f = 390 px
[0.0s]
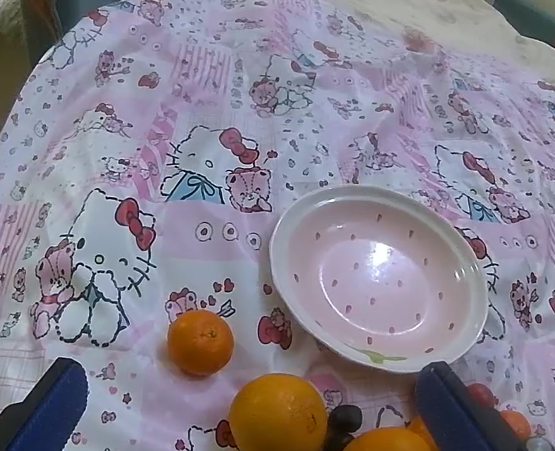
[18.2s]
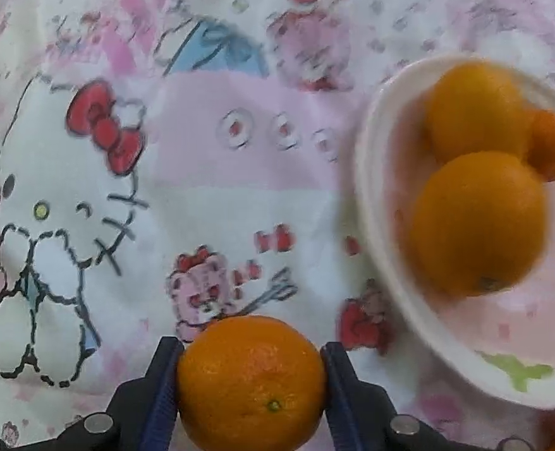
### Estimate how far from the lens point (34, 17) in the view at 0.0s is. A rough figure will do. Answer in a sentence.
The depth is 0.38 m.

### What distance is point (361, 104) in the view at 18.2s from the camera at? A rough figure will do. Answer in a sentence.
The camera is 0.19 m from point (361, 104) in the view at 18.2s.

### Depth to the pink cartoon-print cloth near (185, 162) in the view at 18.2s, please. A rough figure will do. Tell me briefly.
About 0.16 m.

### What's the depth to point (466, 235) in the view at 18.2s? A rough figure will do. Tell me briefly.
About 0.13 m.

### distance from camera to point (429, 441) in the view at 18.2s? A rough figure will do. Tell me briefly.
0.07 m.

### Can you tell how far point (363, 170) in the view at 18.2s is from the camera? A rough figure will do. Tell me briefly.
Close to 0.16 m.

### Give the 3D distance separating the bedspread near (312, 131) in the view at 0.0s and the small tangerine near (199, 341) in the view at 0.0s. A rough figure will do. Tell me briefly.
Straight line: 0.29 m.

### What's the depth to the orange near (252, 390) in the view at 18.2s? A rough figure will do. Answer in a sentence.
The orange near (252, 390) in the view at 18.2s sits about 0.09 m away.

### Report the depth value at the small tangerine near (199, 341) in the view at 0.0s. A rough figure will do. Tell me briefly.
0.24 m, roughly.

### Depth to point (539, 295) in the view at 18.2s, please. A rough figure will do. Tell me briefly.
0.17 m, roughly.

